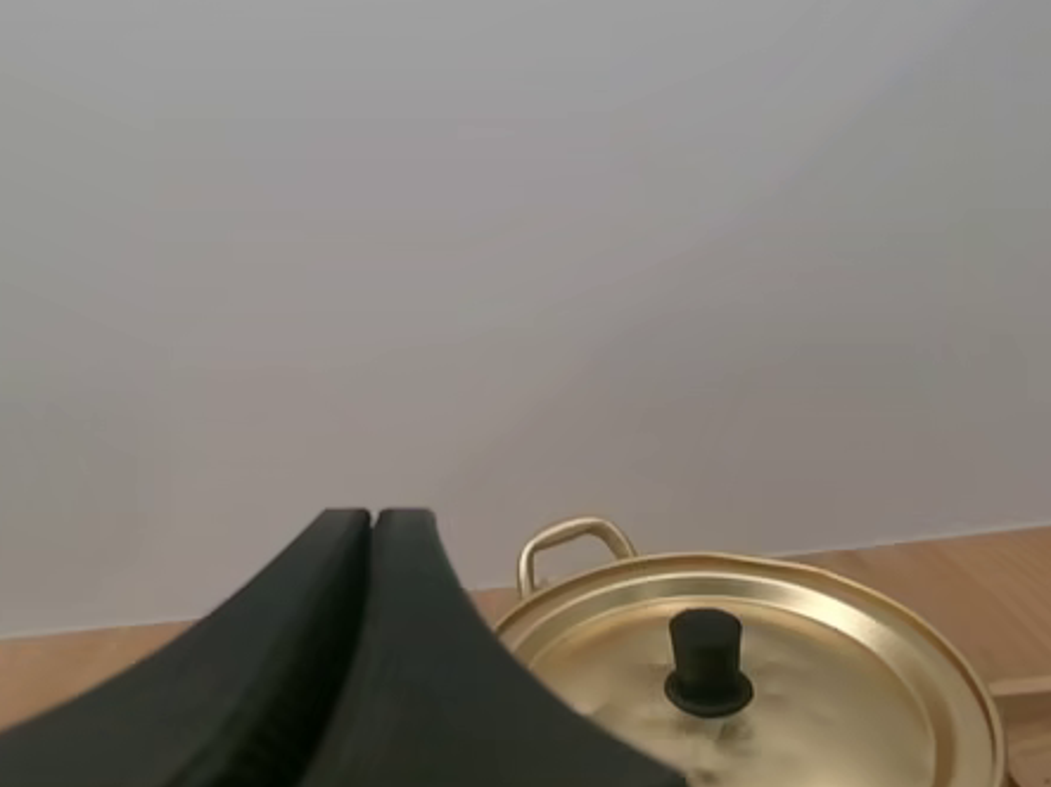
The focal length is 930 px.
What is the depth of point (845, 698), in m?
0.294
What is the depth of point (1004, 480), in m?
0.500
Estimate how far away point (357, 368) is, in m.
0.479
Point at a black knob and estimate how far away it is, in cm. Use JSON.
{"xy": [708, 683], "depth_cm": 28.8}
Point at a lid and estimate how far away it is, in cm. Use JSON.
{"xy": [829, 731], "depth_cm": 27.9}
